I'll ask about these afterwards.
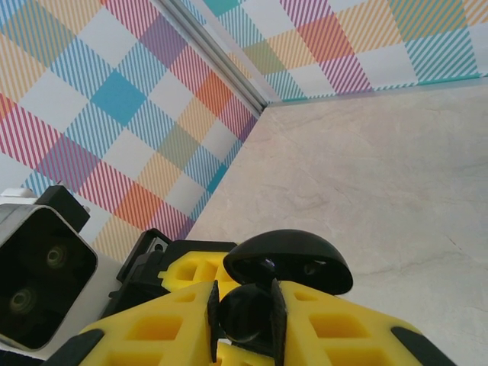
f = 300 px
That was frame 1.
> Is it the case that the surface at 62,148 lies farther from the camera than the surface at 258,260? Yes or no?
Yes
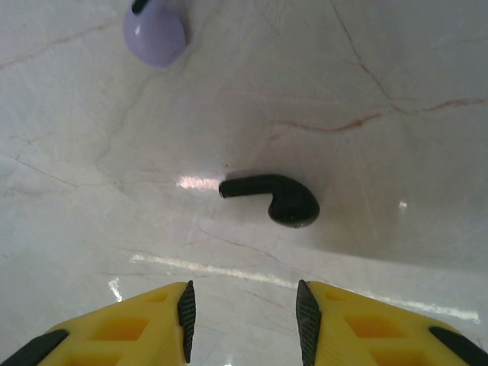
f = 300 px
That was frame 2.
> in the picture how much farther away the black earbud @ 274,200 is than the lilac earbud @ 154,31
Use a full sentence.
From the camera, the black earbud @ 274,200 is more distant than the lilac earbud @ 154,31 by 2.4 cm.
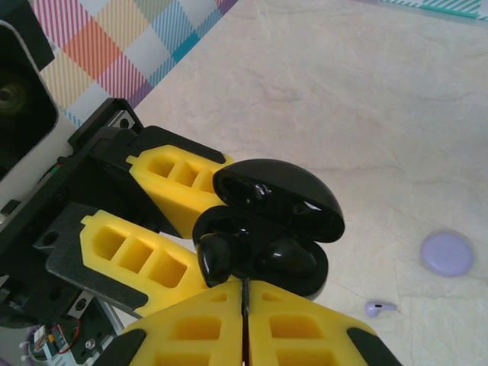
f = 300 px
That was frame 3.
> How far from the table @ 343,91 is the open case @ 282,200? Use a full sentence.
The estimated distance from the table @ 343,91 to the open case @ 282,200 is 45.6 cm.
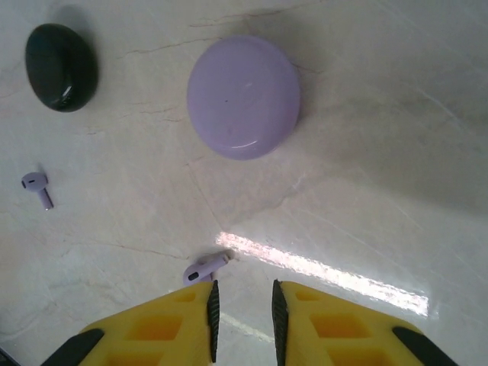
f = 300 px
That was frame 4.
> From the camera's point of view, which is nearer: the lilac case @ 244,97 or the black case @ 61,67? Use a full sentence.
Weighing the lilac case @ 244,97 against the black case @ 61,67 for camera distance, the nearer is the lilac case.
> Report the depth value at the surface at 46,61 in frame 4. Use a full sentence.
The depth of the surface at 46,61 in frame 4 is 17.2 cm.
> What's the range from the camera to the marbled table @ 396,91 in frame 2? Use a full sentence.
The z-distance from the camera to the marbled table @ 396,91 in frame 2 is 7.6 cm.
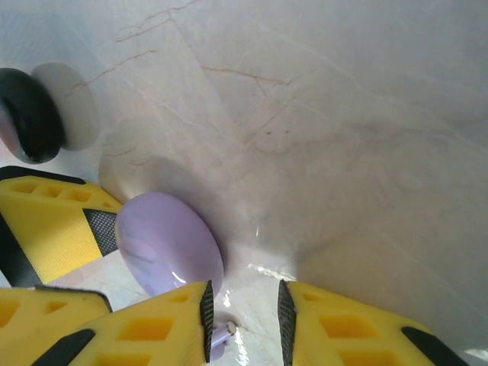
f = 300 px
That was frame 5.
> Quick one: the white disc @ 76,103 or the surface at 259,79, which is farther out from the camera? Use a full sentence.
Out of the surface at 259,79 and the white disc @ 76,103, the one further from the camera is the white disc @ 76,103.
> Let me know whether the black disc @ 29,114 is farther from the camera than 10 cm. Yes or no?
Yes
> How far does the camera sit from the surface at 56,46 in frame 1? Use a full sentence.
From where the picture was taken, the surface at 56,46 in frame 1 is about 56.6 cm away.
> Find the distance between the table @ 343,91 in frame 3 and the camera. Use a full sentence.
The table @ 343,91 in frame 3 has a depth from the camera of 49.5 cm.
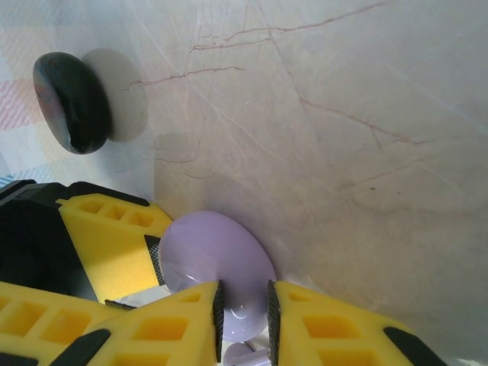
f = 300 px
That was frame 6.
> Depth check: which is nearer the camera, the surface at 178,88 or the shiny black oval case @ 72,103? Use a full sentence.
Looking at the surface at 178,88 and the shiny black oval case @ 72,103, the camera sits closer to the surface at 178,88.
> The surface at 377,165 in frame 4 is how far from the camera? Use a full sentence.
From the look of it, the surface at 377,165 in frame 4 is 11.5 cm from the camera.
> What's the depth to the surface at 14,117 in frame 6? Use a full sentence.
The depth of the surface at 14,117 in frame 6 is 32.2 cm.
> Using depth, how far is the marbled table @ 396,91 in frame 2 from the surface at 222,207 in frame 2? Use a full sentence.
The distance from the marbled table @ 396,91 in frame 2 to the surface at 222,207 in frame 2 is 6.5 cm.
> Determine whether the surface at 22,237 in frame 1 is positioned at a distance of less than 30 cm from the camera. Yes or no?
Yes
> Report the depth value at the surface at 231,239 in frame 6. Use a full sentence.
From the look of it, the surface at 231,239 in frame 6 is 9.8 cm from the camera.
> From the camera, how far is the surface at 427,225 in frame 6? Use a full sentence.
The range from the camera to the surface at 427,225 in frame 6 is 6.1 cm.
